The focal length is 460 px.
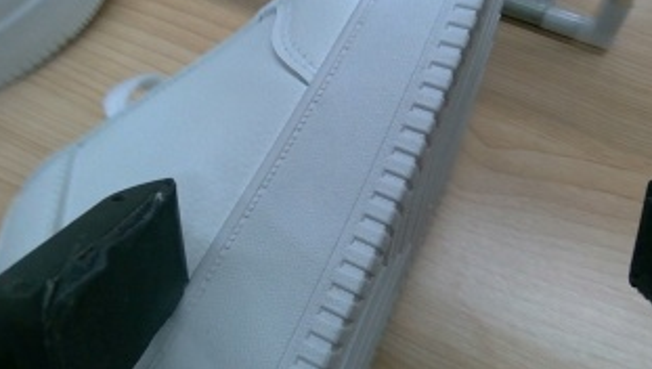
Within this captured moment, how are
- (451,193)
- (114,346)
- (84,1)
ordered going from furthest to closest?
(84,1) → (451,193) → (114,346)

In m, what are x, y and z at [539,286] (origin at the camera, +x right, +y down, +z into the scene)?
(0.084, 0.040, 0.173)

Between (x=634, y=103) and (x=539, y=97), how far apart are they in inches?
1.72

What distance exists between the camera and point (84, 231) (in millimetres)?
71

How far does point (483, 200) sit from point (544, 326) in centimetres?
5.5

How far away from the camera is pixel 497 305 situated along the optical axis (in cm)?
17.3

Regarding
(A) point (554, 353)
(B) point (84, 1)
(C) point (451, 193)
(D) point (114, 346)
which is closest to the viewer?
(D) point (114, 346)

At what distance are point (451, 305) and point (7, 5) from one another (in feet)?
0.822

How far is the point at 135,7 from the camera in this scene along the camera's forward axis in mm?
268

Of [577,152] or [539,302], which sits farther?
[577,152]

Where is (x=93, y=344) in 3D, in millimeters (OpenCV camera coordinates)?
(-31, 22, 65)

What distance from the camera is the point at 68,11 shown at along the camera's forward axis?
0.251 metres

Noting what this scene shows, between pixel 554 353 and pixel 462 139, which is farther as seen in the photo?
pixel 462 139

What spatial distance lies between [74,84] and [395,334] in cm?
20.6

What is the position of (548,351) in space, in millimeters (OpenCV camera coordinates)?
(82, 62, 164)

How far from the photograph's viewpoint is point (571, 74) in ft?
0.694

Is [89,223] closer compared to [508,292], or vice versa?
[89,223]

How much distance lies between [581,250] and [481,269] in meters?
0.042

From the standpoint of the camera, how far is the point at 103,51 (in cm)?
25.7

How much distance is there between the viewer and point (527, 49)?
0.221m

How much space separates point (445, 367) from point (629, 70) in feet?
0.549

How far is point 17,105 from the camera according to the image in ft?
0.812

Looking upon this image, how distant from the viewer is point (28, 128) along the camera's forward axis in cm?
24.0
